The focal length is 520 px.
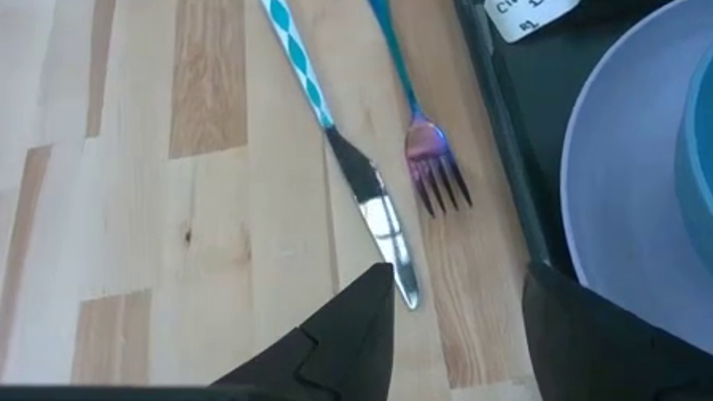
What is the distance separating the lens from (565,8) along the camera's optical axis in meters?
0.290

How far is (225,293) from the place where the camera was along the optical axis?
26.7cm

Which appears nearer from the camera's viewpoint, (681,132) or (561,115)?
(681,132)

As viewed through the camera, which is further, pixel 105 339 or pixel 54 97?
pixel 54 97

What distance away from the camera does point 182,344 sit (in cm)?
26.0

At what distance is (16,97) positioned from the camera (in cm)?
34.8

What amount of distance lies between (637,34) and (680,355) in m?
0.227

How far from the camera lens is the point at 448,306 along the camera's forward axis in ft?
0.800

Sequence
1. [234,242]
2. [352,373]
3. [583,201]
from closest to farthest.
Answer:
[352,373] < [583,201] < [234,242]

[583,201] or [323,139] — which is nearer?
[583,201]

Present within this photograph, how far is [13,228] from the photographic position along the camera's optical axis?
0.306 m

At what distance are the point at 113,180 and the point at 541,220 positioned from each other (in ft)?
0.775

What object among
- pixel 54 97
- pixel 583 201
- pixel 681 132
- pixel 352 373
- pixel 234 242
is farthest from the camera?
pixel 54 97

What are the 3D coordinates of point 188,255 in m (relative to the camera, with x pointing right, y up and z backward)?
(-0.087, -0.029, -0.280)

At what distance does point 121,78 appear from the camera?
0.339 metres

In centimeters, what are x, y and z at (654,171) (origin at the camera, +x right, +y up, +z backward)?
(14.6, 1.4, -23.9)

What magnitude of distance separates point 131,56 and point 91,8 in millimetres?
60

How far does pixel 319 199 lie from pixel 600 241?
142 mm

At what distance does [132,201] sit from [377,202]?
0.138 meters

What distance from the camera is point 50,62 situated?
14.02 inches

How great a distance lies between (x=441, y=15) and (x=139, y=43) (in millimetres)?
197

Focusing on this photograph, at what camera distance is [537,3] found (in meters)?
0.294

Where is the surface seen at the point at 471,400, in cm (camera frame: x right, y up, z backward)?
(5.1, -8.8, -22.5)
